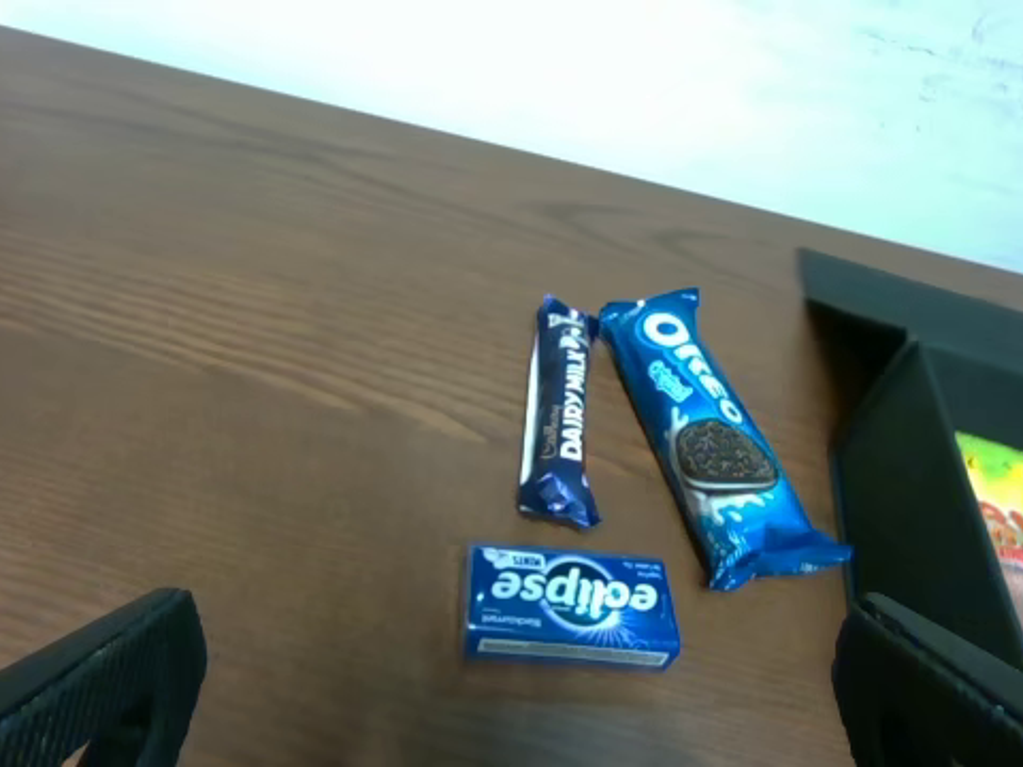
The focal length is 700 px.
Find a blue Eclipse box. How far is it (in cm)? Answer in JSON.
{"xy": [563, 606], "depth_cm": 24.6}
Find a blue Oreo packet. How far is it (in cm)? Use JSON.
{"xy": [757, 540], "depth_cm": 27.0}
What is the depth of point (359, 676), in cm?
23.6
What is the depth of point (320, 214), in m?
0.455
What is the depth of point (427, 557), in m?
0.276
